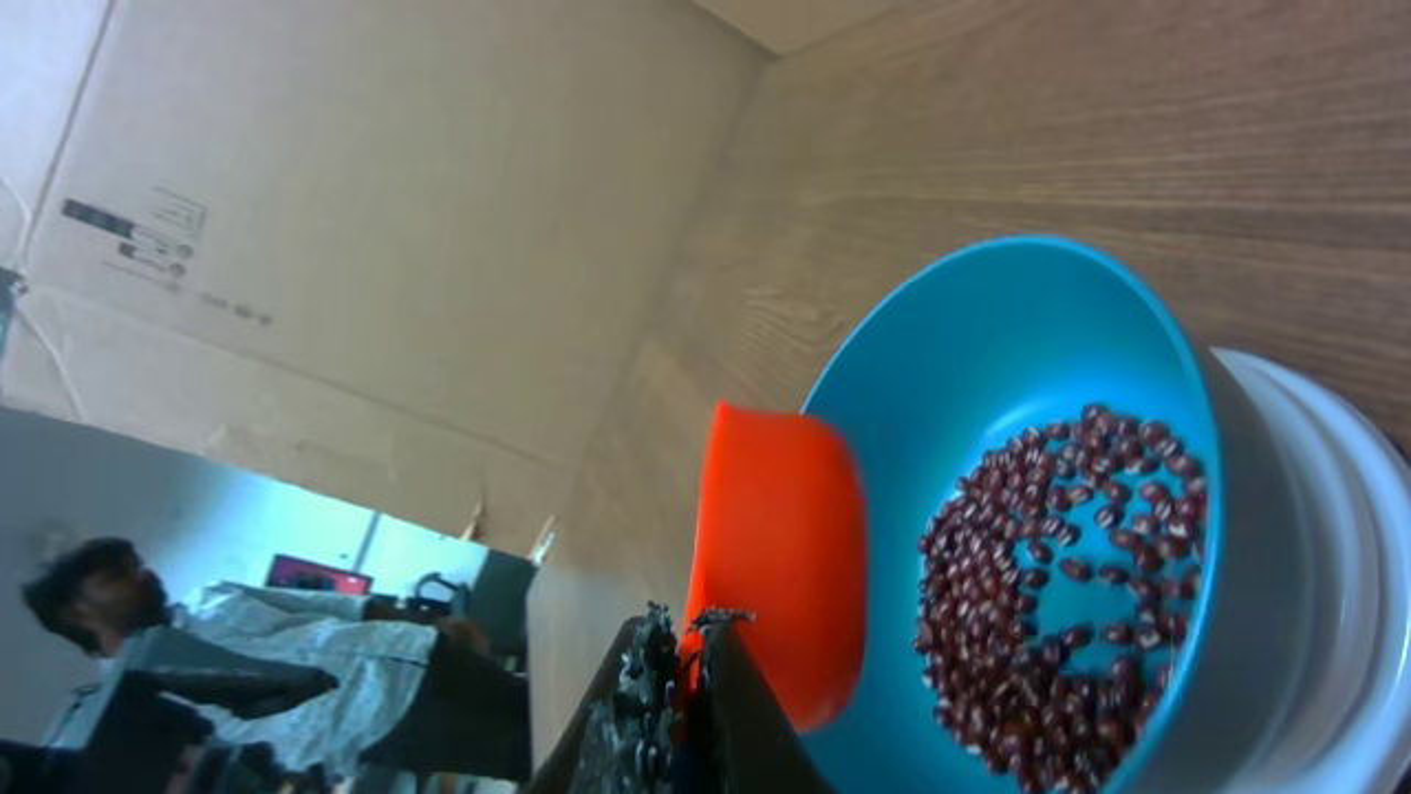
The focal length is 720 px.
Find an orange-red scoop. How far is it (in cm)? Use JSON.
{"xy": [781, 521], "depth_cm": 12.3}
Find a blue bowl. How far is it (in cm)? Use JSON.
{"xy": [1026, 331], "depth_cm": 22.6}
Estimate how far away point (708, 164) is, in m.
0.937
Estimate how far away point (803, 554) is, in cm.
12.0
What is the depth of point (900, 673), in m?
0.246
